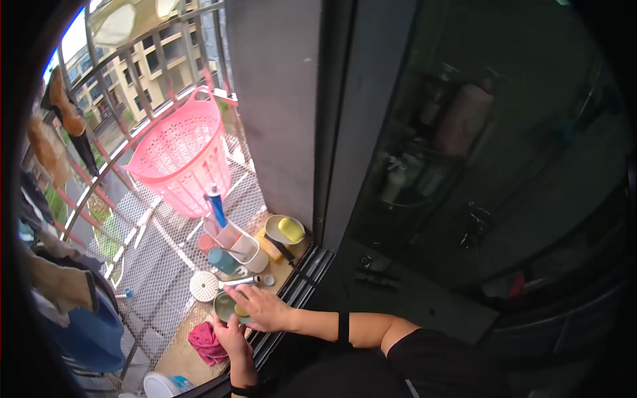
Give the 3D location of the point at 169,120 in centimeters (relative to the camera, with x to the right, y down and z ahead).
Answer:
(-61.2, -30.3, 55.7)

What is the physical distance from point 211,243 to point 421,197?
79.7 cm

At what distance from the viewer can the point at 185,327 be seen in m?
0.418

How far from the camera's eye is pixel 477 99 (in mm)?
411

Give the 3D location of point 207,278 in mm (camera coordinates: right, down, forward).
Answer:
(-370, 240, 504)

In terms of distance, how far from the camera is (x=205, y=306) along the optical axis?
1.552 feet

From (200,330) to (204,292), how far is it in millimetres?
124

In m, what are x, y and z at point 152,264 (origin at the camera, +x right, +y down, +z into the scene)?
(-0.664, 0.242, 0.515)

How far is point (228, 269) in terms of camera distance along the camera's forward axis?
0.545 m

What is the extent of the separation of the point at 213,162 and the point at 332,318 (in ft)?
1.734

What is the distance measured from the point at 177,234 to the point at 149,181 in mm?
256

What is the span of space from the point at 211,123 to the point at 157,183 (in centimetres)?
31.2

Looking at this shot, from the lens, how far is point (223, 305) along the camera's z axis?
14.67 inches

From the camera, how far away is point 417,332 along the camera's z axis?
0.260 metres

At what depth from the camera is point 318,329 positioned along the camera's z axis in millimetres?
348

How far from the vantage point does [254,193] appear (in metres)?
0.728

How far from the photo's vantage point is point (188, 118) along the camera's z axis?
0.597m
